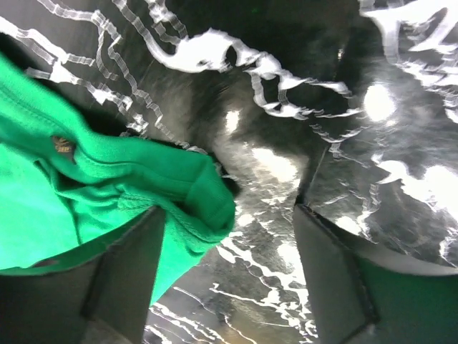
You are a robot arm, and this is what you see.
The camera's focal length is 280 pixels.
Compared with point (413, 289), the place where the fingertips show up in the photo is higher.
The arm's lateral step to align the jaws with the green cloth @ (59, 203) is 10.1cm left.
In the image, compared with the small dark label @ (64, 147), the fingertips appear lower.
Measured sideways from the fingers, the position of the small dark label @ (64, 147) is 8.7cm left.
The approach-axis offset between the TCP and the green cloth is 1.2cm.
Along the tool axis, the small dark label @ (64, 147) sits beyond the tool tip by 2.5cm.
